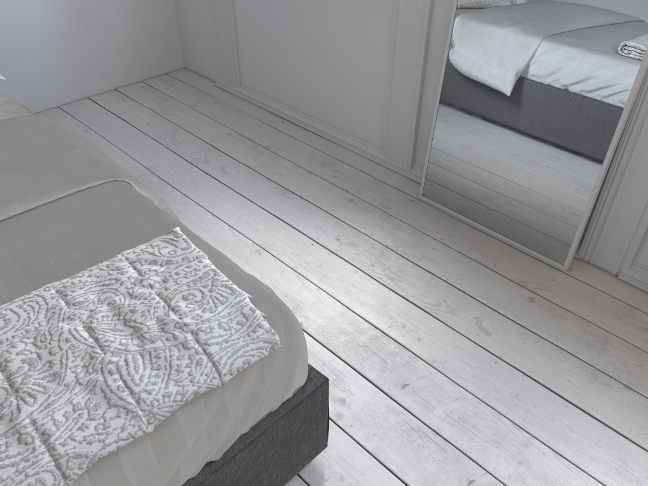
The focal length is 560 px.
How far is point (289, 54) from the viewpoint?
2807 mm

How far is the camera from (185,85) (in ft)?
11.0

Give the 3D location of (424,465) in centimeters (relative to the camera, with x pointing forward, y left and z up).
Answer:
(144, -26, -57)

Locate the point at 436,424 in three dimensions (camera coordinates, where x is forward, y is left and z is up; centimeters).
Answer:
(153, -31, -50)

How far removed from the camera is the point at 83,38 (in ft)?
9.99

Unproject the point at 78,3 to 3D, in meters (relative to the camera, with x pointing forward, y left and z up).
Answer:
(2.95, 1.29, 1.25)

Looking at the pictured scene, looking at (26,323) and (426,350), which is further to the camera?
(426,350)

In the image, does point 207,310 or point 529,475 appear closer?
point 207,310

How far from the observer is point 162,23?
3338 mm

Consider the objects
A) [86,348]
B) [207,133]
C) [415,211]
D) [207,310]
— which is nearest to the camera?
[86,348]

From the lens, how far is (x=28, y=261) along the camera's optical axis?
122 centimetres

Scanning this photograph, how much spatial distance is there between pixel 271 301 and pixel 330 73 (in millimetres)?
1762

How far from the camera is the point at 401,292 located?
6.38ft

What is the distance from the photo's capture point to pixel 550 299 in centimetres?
192

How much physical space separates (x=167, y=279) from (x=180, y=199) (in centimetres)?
135

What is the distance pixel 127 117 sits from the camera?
300cm

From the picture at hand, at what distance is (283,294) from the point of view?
1.93 m

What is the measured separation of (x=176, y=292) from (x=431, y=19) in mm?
1577

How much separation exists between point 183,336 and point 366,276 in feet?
3.55

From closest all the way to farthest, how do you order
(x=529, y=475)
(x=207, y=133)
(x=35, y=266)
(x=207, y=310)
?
(x=207, y=310) → (x=35, y=266) → (x=529, y=475) → (x=207, y=133)

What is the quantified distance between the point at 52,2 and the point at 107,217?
2.07 meters

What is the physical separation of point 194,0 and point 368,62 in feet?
4.32

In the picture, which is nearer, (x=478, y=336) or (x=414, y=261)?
(x=478, y=336)
